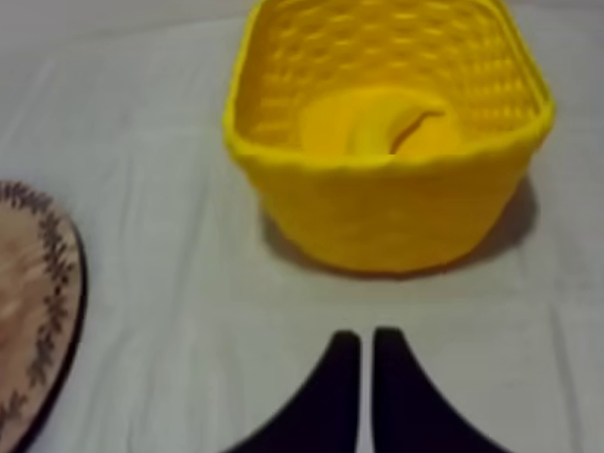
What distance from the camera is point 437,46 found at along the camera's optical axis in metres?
0.425

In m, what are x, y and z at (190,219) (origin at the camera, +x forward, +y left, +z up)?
(0.397, 0.079, 0.005)

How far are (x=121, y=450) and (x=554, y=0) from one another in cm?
57.9

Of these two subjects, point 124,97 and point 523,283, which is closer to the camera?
point 523,283

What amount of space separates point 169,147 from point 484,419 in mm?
316

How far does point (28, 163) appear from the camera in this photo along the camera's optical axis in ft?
1.553

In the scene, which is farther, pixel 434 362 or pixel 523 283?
pixel 523 283

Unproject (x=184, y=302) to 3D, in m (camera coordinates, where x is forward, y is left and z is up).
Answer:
(0.352, 0.074, -0.047)

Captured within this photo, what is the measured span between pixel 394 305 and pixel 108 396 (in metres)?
0.179

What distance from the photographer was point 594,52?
1.583 feet

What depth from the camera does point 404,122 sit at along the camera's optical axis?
1.415 feet

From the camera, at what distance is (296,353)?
12.51 inches

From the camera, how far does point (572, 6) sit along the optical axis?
0.539 m

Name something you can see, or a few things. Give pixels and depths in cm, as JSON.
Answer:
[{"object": "yellow woven basket", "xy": [385, 213], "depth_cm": 28.9}, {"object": "yellow toy banana", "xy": [371, 119], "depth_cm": 43.8}]

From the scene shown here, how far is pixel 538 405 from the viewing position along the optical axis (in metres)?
0.275

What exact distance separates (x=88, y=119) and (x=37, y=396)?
11.03 inches

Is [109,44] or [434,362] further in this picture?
[109,44]

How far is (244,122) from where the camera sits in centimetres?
32.5
